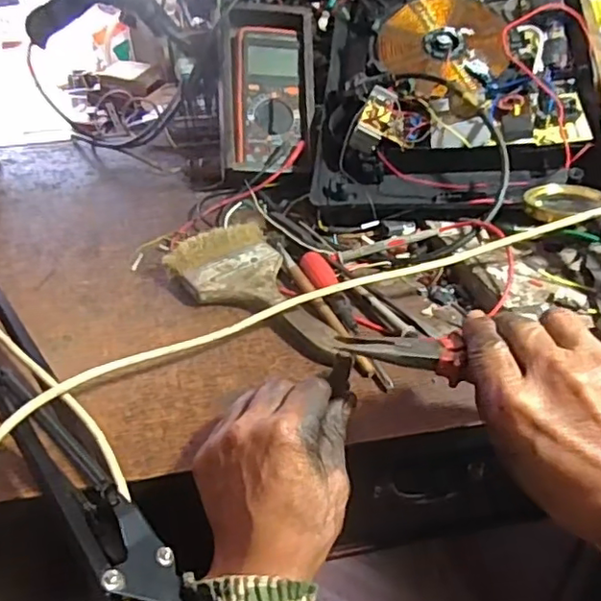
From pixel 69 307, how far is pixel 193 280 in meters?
0.111

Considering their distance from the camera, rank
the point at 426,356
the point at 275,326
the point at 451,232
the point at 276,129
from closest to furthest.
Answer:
the point at 426,356, the point at 275,326, the point at 451,232, the point at 276,129

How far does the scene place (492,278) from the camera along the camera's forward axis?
1.651 feet

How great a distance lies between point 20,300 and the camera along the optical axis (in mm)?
512

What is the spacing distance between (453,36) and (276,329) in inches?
16.54

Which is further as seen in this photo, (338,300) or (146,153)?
(146,153)

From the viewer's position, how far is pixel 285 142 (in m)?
0.678

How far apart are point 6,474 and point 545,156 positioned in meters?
0.536

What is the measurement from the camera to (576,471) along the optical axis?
28.5 cm

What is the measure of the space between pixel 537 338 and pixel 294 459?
0.145 m

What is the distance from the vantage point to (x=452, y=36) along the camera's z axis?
683 mm

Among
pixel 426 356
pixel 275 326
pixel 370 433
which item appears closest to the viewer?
pixel 426 356

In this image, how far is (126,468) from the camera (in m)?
0.375

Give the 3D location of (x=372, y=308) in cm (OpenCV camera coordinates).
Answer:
(6.1, 0.7, 50.5)

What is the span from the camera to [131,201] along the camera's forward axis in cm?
67.7

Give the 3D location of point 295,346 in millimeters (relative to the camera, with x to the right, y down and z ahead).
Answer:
(-4, 36, 472)

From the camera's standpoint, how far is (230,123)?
0.663m

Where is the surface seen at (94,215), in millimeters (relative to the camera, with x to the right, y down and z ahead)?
(-228, -94, 648)

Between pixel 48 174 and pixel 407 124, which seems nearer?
pixel 407 124

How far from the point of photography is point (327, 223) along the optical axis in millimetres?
611

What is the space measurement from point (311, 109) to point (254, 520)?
0.500m

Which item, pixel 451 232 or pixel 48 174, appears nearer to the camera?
pixel 451 232

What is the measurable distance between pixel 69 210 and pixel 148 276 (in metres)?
0.176
